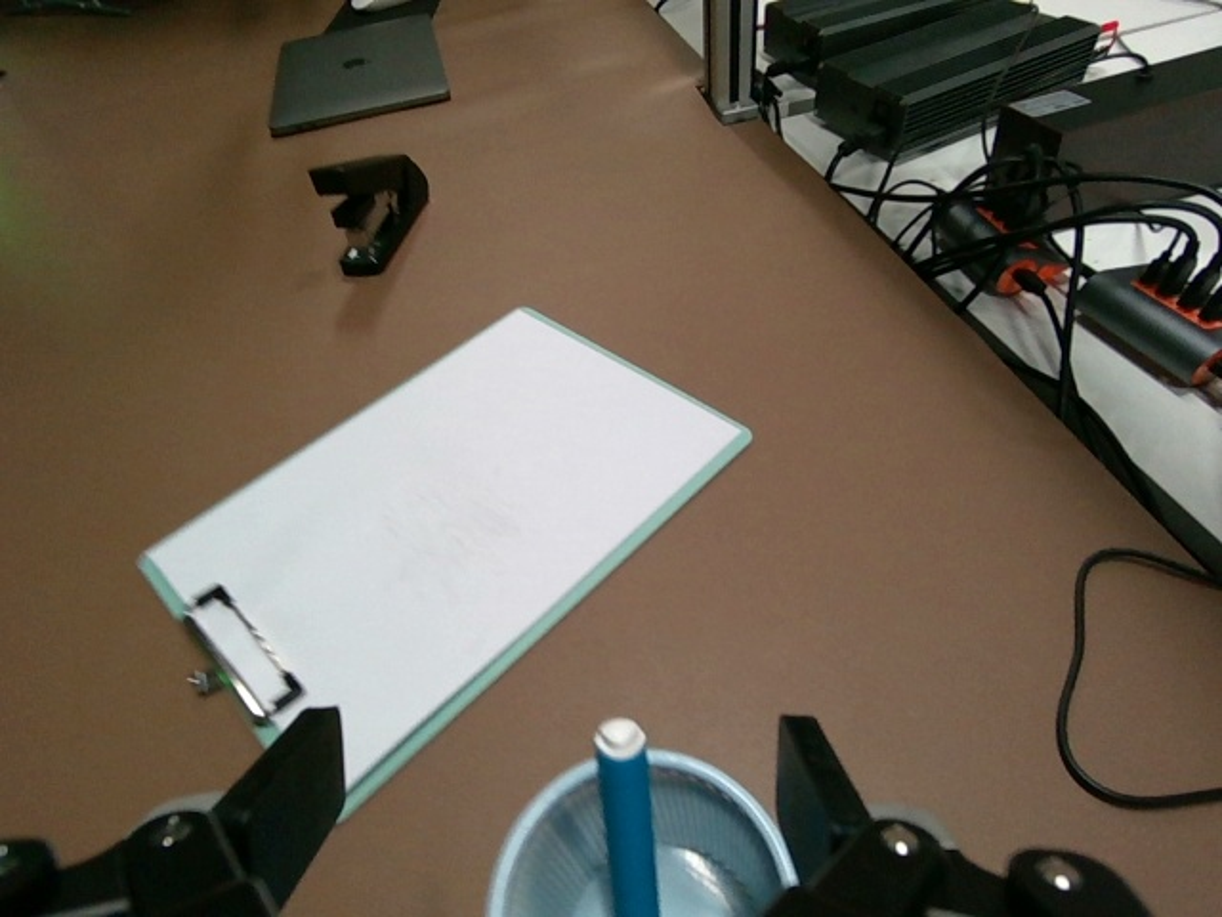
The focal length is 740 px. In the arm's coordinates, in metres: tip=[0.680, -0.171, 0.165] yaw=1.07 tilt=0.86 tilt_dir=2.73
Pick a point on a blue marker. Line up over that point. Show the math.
Blue marker: pixel (625, 831)
Going straight down, the gripper lands at: (606, 835)
Offset right in the image ≈ 0.006 m
Offset up in the image ≈ 0.001 m
Image right, in the arm's axes = (cos(yaw), sin(yaw)) = (cos(1.07), sin(1.07)) = (0.480, 0.877)
Image up, in the arm's axes = (-sin(yaw), cos(yaw)) = (-0.877, 0.480)
Move = offset right × image right + offset up × image up = 0.006 × (0.480, 0.877) + 0.001 × (-0.877, 0.480) = (0.002, 0.006) m
Goal = tip + move = (0.680, -0.171) + (0.002, 0.006) = (0.682, -0.165) m
Length of the move = √(0.002² + 0.006²) = 0.006 m
Lined up already (within 0.02 m)? 0.006 < 0.02, so yes
